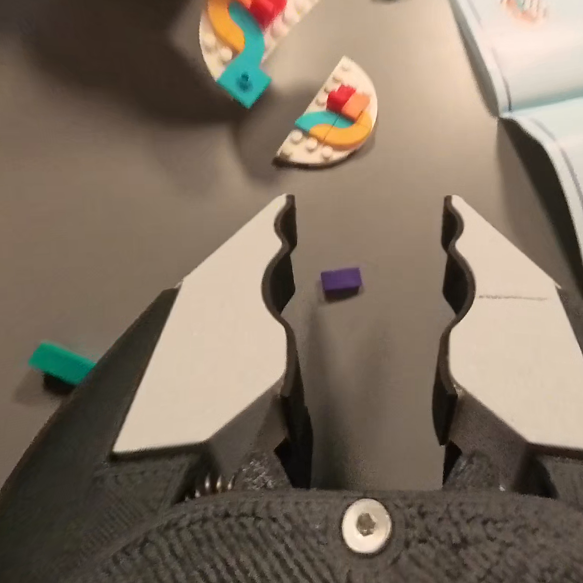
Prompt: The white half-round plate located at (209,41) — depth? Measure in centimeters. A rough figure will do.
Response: 16 centimeters

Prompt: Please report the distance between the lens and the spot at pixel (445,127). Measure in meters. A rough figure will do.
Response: 0.19 meters

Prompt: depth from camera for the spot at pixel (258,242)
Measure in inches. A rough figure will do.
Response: 4 inches

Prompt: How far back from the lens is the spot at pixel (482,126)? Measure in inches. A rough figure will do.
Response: 7 inches

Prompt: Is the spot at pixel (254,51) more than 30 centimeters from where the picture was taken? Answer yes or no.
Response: no

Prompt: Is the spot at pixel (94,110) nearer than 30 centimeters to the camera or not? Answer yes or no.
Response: yes

